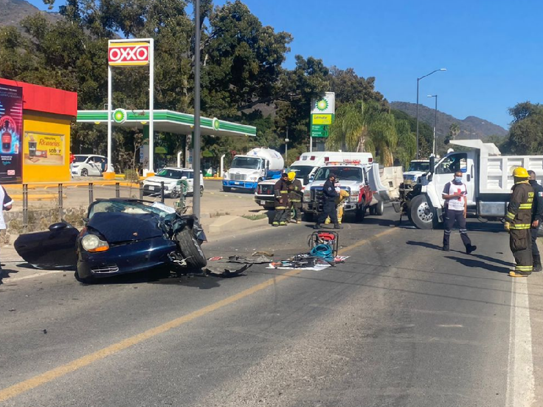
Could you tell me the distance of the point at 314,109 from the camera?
2398 inches

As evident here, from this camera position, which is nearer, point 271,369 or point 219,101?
point 271,369

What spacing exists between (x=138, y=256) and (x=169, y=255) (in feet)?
1.60

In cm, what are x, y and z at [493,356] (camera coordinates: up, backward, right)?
(-153, -635, 223)

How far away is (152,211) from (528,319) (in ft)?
20.0

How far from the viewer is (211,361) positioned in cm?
599

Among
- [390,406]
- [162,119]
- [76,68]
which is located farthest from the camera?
[76,68]

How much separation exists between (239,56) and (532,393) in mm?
55934

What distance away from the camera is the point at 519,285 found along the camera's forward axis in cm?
1032

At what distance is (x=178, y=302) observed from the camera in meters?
8.61

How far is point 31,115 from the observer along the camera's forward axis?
24.5 metres

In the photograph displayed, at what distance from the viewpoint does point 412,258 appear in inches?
518

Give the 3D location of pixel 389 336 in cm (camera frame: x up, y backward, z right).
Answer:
(-147, -702, 131)

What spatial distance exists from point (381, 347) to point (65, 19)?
174ft

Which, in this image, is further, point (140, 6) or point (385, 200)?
point (140, 6)

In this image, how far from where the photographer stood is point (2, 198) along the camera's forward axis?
30.6ft

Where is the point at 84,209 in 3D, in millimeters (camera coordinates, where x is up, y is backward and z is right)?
(-184, -18363, -5382)

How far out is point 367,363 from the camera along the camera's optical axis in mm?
6026

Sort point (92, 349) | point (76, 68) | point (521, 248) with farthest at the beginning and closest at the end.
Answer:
point (76, 68) > point (521, 248) > point (92, 349)

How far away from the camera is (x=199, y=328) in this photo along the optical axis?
719 centimetres

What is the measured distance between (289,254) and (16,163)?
14.4m

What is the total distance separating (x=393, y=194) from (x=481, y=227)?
11.9 metres

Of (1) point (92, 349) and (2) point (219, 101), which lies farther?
(2) point (219, 101)
